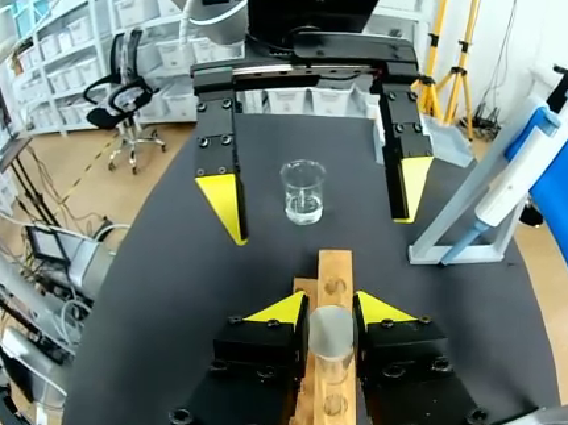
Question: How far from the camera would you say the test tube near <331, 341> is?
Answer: 91 mm

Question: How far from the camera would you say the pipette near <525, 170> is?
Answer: 159 mm

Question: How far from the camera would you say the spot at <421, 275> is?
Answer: 353 mm

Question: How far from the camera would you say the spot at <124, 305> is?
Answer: 355 mm

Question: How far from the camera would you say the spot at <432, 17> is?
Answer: 1182 mm

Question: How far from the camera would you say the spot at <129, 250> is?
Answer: 424 mm

